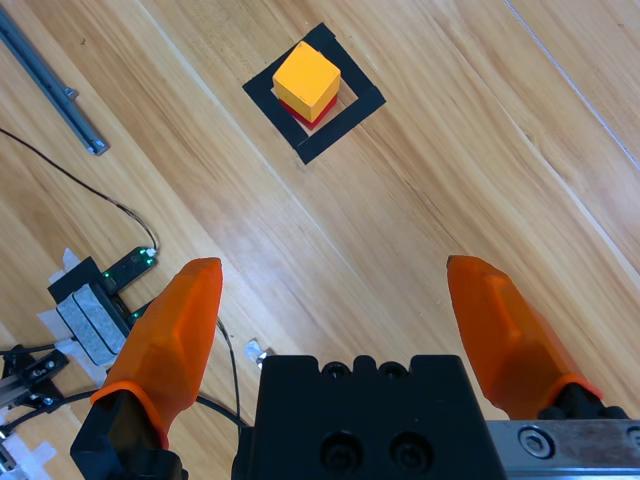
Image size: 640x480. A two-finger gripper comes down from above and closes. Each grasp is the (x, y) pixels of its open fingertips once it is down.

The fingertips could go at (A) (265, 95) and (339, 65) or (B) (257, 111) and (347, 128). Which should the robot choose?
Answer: A

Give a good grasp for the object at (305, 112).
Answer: [[262, 79], [353, 94]]

